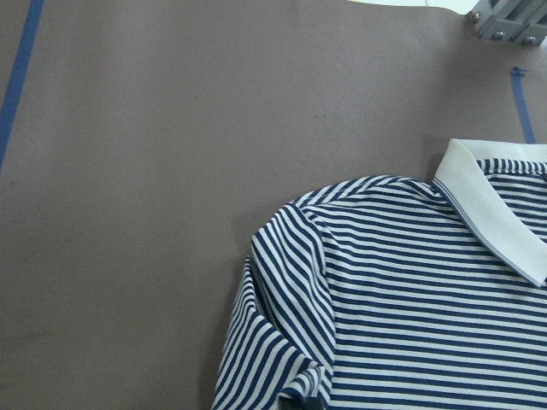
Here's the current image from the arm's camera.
* **the point at [471, 378] depth (from camera):** 0.250 m
* **the point at [507, 348] depth from viewpoint:** 0.261 m
* **direct distance the point at [22, 231]–the point at [27, 142]:** 0.061 m
* **estimated depth of the point at [305, 275]:** 0.240 m
* **shallower of the point at [27, 142] and the point at [360, 136]:** the point at [27, 142]
